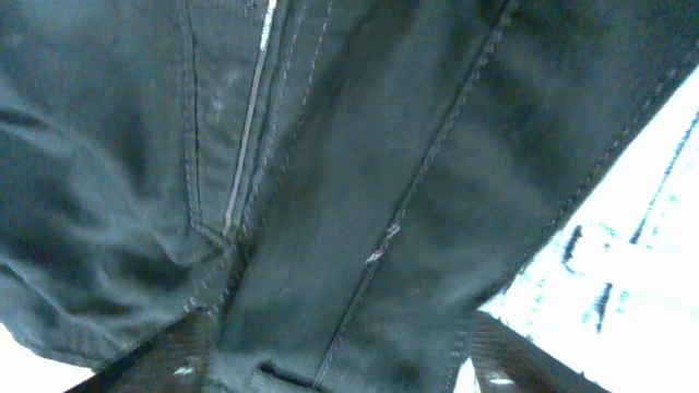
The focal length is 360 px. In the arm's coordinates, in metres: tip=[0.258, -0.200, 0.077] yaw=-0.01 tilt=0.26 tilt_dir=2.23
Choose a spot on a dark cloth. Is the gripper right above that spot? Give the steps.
Dark cloth: pixel (448, 115)
Going straight down, the gripper lands at: (355, 293)
Error right in the picture ≈ 0.025 m
Error up in the picture ≈ 0.054 m
Picture right, in the arm's axes = (cos(yaw), sin(yaw)) = (cos(-0.01), sin(-0.01)) = (1.000, -0.010)
Picture up, in the arm's axes = (-sin(yaw), cos(yaw)) = (0.010, 1.000)
Move = error right · picture right + error up · picture up = 0.025 · (1.000, -0.010) + 0.054 · (0.010, 1.000) = (0.026, 0.054) m
New position = tip + move = (0.258, -0.200) + (0.026, 0.054) = (0.284, -0.146) m
Distance to move = √(0.026² + 0.054²) = 0.060 m
Lined up (within 0.02 m)? 0.060 ≥ 0.02, so no
